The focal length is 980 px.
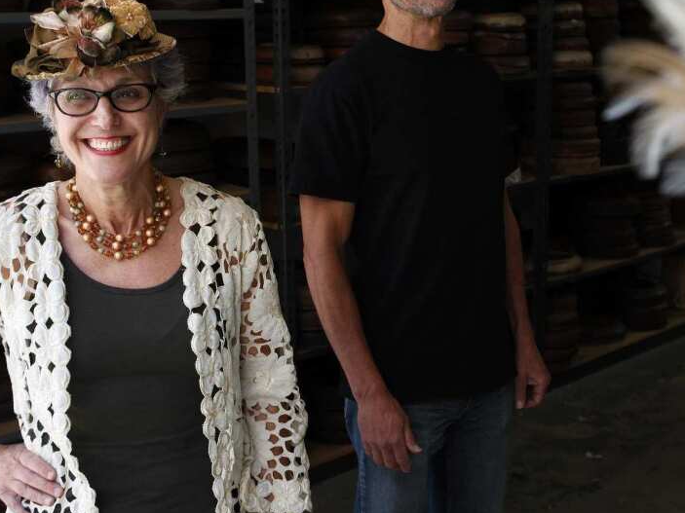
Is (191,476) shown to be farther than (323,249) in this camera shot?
No

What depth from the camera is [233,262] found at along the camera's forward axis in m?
1.80

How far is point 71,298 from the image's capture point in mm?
1714

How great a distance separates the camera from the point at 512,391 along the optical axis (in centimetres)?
246

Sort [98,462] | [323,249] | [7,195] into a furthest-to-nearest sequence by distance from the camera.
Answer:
[7,195], [323,249], [98,462]

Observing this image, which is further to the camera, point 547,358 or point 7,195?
point 547,358

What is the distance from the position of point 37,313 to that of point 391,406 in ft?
2.77

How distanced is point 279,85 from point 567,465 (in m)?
1.97

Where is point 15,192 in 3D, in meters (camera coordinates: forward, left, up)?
(3.25, 1.05, 0.21)

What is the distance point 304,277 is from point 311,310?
137 mm

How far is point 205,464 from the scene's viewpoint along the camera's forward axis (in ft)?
5.89

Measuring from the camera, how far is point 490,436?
2.38 m

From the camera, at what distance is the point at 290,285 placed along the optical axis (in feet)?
12.4

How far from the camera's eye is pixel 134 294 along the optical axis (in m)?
1.74

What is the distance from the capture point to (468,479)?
2.39 metres

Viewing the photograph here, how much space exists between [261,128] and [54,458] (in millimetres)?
2367

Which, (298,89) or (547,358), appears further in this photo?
(547,358)

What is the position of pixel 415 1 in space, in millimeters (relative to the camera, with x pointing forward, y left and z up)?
(2221, -167, 585)

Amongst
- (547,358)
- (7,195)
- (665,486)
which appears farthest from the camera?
(547,358)

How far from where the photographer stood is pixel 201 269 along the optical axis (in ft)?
5.79

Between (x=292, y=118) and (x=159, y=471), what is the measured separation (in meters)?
2.11

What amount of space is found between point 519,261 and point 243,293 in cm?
97

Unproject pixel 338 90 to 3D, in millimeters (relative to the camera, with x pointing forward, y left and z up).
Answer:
(2189, 8, 373)
